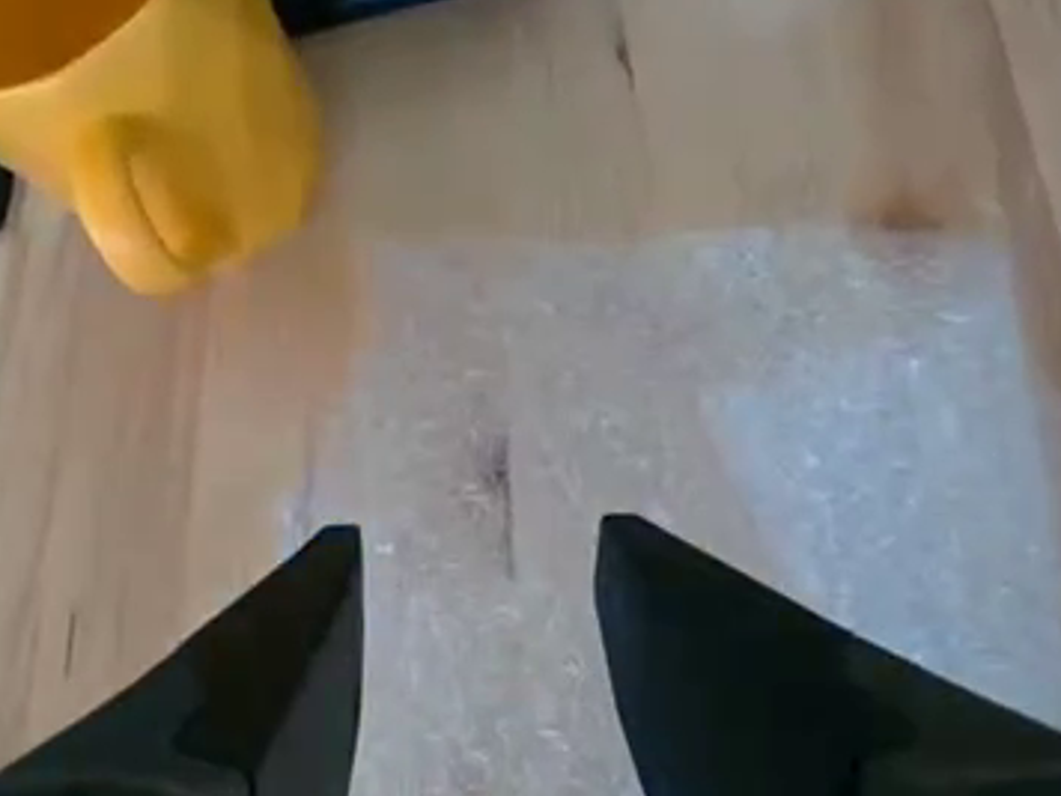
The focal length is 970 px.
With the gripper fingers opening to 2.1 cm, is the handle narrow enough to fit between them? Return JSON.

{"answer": false}

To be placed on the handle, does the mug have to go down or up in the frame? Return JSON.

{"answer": "down"}

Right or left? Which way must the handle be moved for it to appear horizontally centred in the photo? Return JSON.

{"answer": "right"}

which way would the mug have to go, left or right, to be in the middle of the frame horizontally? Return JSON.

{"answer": "right"}

